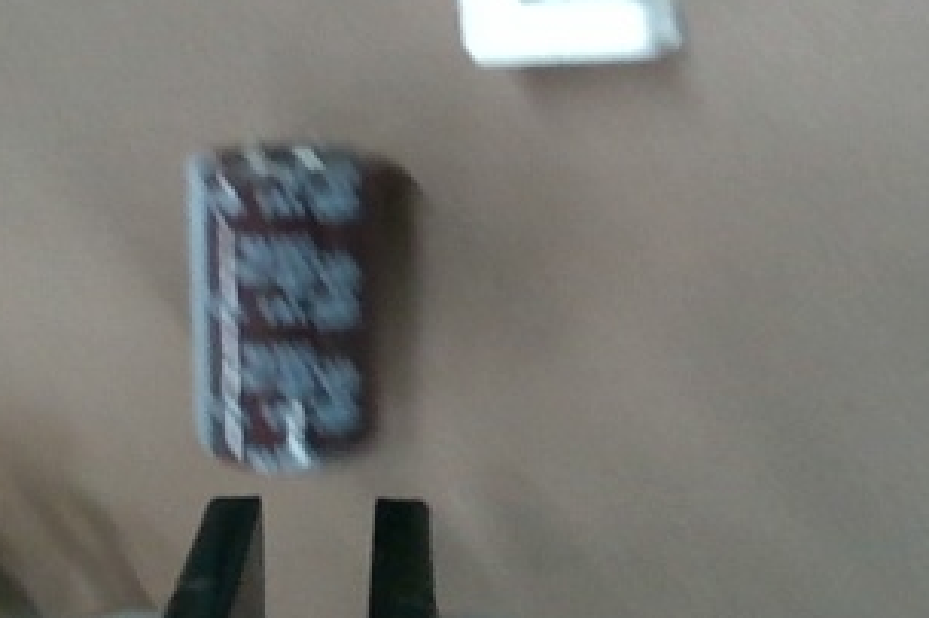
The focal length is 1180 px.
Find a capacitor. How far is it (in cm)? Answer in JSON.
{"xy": [284, 305], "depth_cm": 18.0}
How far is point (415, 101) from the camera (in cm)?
19.3
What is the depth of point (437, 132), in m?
0.193
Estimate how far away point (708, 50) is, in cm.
17.9
